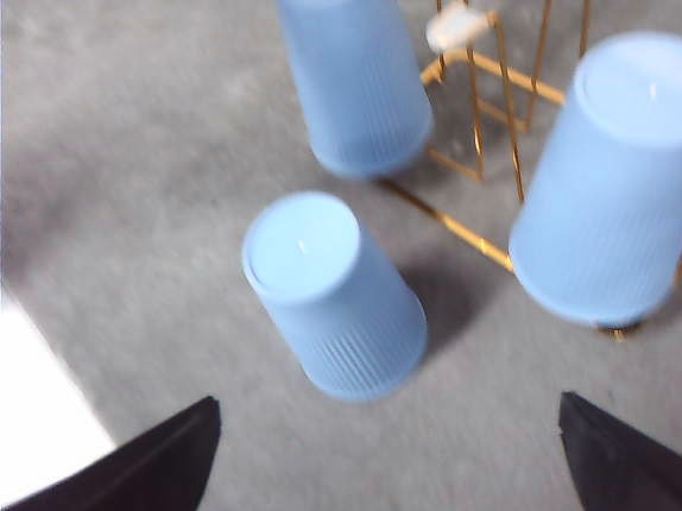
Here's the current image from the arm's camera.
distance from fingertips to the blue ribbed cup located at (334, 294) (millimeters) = 115
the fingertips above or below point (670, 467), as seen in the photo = above
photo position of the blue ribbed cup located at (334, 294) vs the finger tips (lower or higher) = higher
